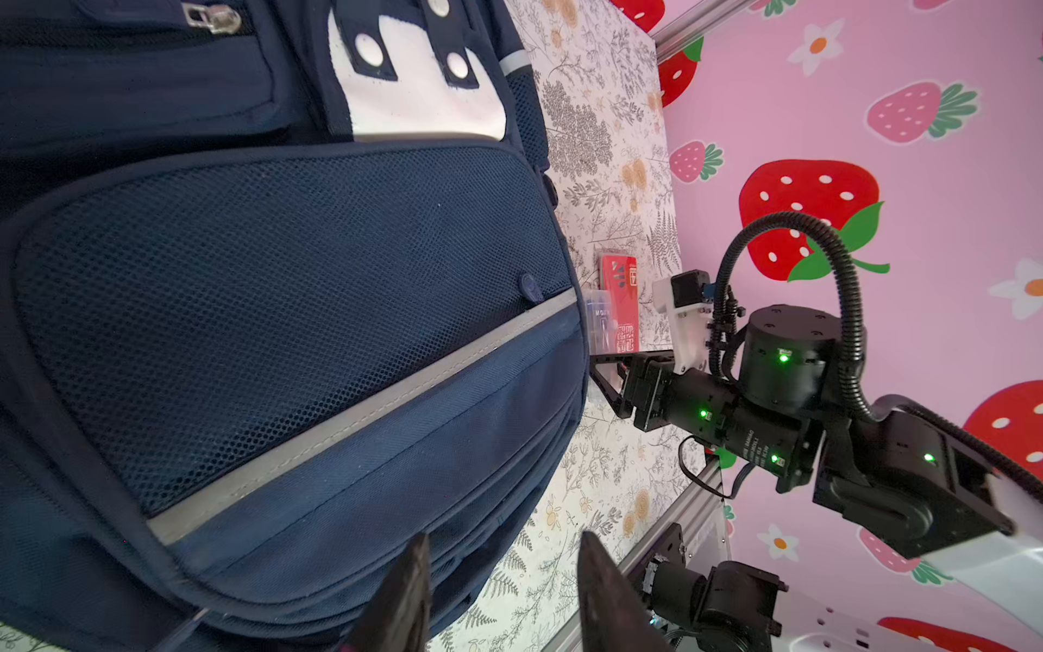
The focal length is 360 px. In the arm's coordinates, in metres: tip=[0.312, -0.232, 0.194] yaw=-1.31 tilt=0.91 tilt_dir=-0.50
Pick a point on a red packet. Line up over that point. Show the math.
Red packet: pixel (617, 265)
Where the gripper would land: (374, 493)
Error right in the picture ~ 0.349 m
Error up in the picture ~ 0.196 m
Picture right, in the arm's axes = (cos(yaw), sin(yaw)) = (cos(-1.31), sin(-1.31)) = (0.258, -0.966)
Picture up, in the arm's axes = (-sin(yaw), cos(yaw)) = (0.966, 0.258)
Move = error right * picture right + error up * picture up = 0.349 * (0.258, -0.966) + 0.196 * (0.966, 0.258) = (0.279, -0.287) m
Goal = tip + move = (0.312, -0.232) + (0.279, -0.287) = (0.591, -0.519) m
Distance to move = sqrt(0.279**2 + (-0.287)**2) = 0.400 m
Lined up before the move (within 0.02 m)? 0.400 >= 0.02, so no
